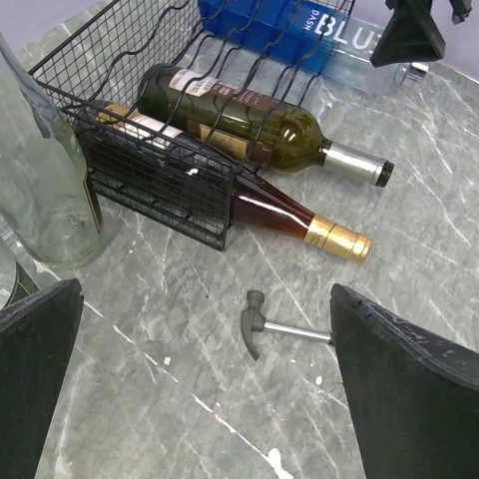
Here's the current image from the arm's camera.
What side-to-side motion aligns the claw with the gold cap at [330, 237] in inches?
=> The left/right gap between the gripper fingers and the gold cap at [330, 237] measures 4.3 inches to the right.
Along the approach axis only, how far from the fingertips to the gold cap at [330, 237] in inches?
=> In the gripper's forward direction, the gap from the tips to the gold cap at [330, 237] measures 7.5 inches.
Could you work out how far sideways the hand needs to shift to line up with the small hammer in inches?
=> Measured left/right from the fingertips, the small hammer sits 1.4 inches to the right.
